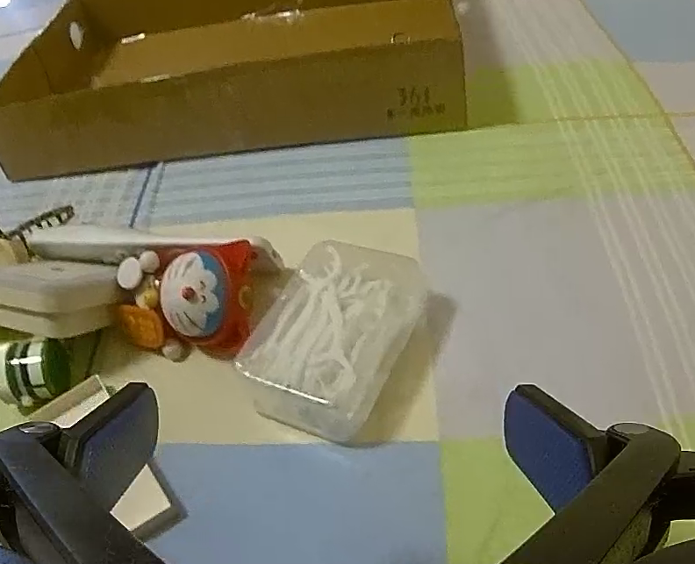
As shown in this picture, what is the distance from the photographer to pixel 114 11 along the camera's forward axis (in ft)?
1.820

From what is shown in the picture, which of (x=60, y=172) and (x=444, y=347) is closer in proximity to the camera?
(x=444, y=347)

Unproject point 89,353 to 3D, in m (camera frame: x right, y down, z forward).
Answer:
(-0.132, 0.038, 0.320)

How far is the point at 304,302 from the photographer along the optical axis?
0.293m

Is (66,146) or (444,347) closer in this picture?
(444,347)

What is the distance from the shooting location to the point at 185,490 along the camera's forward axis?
26.4 cm

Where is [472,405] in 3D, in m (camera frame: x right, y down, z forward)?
(0.053, 0.053, 0.275)

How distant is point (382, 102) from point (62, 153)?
22.5 cm

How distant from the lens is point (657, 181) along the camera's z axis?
34.9cm

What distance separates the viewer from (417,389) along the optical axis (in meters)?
0.284

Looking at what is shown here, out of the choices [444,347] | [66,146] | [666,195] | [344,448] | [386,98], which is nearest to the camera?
[344,448]

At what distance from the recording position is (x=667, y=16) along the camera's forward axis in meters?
0.478

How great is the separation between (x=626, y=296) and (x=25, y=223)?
376 mm

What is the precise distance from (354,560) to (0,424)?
19.3cm

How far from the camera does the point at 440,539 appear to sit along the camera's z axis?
0.772 ft

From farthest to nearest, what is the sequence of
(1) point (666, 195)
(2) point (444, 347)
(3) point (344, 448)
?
1. (1) point (666, 195)
2. (2) point (444, 347)
3. (3) point (344, 448)

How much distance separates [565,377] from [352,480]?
0.102 m

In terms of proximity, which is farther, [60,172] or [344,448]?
[60,172]

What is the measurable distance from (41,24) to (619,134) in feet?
2.053

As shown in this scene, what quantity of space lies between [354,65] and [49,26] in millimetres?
303

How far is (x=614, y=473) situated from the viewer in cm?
8.1

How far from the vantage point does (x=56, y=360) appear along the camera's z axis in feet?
0.978

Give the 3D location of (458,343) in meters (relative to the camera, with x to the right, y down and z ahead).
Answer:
(0.051, 0.028, 0.298)
